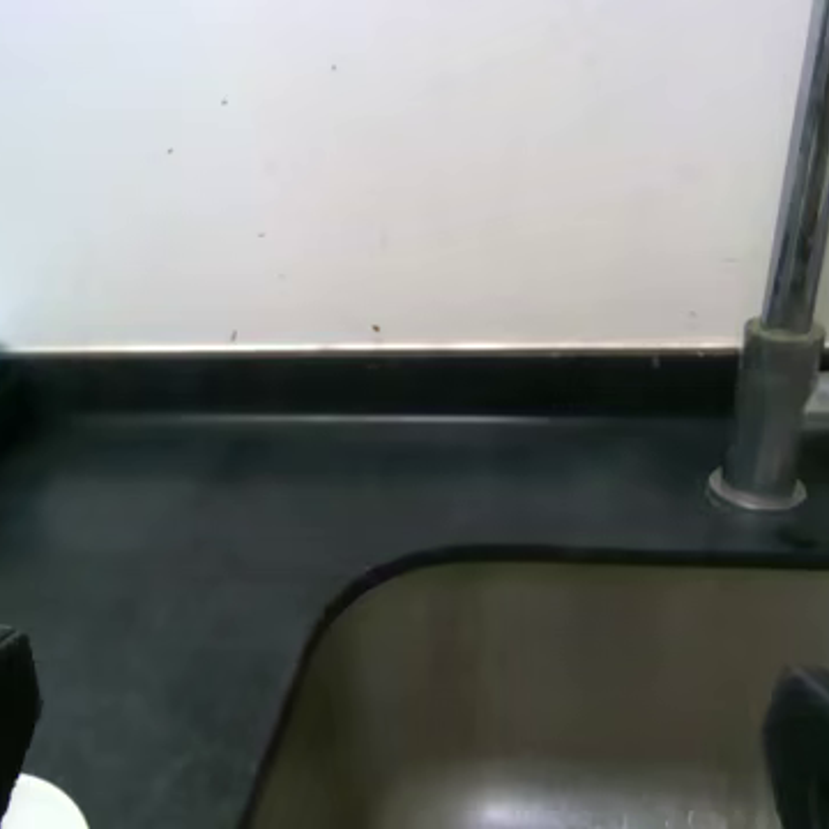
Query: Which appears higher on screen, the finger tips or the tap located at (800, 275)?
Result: The tap located at (800, 275).
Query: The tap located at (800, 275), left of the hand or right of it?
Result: Right.
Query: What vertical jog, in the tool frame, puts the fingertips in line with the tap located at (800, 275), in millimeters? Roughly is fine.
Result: Down 29 mm.
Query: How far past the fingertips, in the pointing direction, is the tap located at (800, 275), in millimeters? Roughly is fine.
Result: 274 mm.
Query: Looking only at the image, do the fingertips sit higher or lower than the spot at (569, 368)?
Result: Lower.
